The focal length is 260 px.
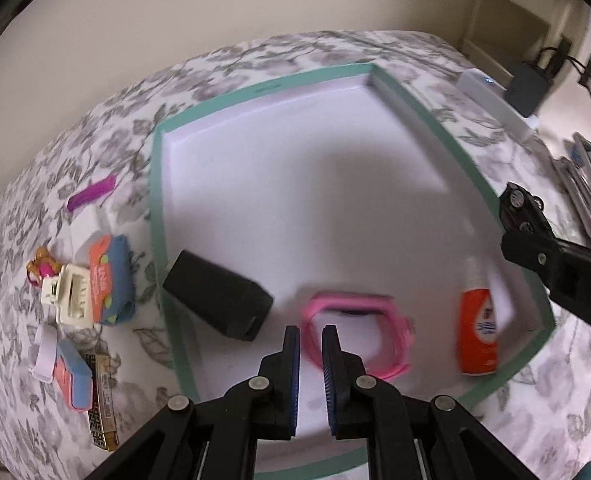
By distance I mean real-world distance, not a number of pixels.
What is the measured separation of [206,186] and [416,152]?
0.580ft

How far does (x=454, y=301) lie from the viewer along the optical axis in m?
0.141

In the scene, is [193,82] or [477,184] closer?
[477,184]

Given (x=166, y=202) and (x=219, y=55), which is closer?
(x=166, y=202)

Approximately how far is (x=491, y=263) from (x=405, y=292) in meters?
0.076

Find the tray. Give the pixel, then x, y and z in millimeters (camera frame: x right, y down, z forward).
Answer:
[156,214], at (-99, -20, 165)

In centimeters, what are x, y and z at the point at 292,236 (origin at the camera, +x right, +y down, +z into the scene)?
(-0.2, -0.3, 17.2)

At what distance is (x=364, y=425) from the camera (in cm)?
6.0

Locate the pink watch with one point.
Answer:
(357, 336)

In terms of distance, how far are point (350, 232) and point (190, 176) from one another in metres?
0.142

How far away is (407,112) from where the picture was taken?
0.675 ft

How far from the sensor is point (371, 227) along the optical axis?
16.9 centimetres

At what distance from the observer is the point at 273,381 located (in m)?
0.080

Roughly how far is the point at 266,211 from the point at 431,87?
257 millimetres

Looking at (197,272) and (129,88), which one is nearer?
(197,272)

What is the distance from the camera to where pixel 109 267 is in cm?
16.1

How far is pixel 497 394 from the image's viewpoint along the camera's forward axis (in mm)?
111

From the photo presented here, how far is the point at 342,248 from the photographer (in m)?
0.165

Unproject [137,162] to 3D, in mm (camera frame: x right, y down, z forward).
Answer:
(-170, -87, 233)
